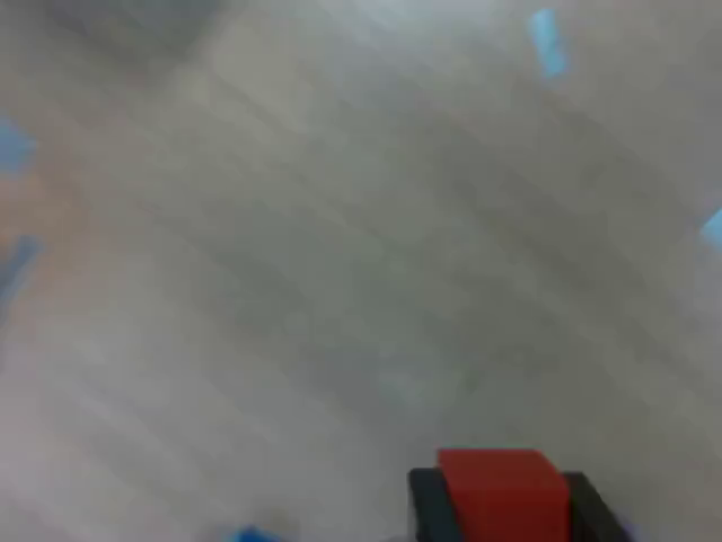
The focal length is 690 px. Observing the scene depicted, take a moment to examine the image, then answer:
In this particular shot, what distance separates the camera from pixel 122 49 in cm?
27.2

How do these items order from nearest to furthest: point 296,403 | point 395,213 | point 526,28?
point 526,28
point 395,213
point 296,403

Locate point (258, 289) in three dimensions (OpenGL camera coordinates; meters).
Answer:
(-0.042, -0.007, -0.288)

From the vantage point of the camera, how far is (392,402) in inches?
11.53

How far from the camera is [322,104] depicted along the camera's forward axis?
0.876 feet

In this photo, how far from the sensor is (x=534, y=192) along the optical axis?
264 mm

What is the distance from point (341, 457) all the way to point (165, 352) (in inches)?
3.52

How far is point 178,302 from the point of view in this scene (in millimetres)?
294

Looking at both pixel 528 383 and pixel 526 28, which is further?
pixel 528 383

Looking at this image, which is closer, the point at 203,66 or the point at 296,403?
the point at 203,66

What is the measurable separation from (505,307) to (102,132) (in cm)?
17.7

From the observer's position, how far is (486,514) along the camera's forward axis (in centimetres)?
14.2

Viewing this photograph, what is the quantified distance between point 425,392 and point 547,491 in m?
0.149

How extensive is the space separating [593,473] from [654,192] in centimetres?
11.8

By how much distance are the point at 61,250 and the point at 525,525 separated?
231 mm

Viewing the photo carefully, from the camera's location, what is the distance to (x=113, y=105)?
277mm

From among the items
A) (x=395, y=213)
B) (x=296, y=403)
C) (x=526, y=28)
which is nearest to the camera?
(x=526, y=28)

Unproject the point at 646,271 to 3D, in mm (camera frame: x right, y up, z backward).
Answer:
(110, 1, -266)

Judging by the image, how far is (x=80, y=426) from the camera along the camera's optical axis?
31.5 centimetres

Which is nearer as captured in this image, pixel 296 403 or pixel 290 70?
pixel 290 70

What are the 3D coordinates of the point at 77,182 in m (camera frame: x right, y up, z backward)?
(-0.117, 0.037, -0.287)

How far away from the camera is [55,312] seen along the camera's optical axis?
0.994 ft
